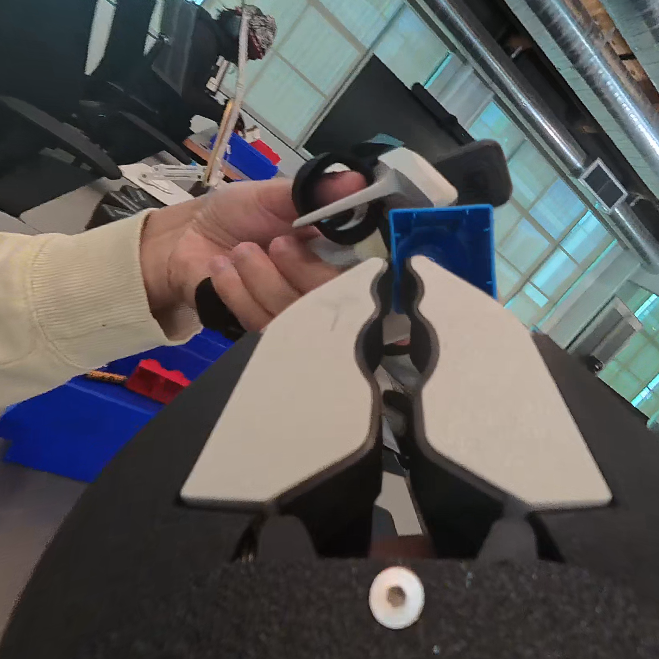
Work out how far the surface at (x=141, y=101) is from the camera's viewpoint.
It's roughly 183.8 centimeters from the lens.
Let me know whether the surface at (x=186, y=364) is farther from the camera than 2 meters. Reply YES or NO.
NO
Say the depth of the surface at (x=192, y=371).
The depth is 63.1 centimeters.
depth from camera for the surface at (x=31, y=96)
Its depth is about 116.8 centimeters.
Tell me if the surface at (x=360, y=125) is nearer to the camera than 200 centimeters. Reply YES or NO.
NO
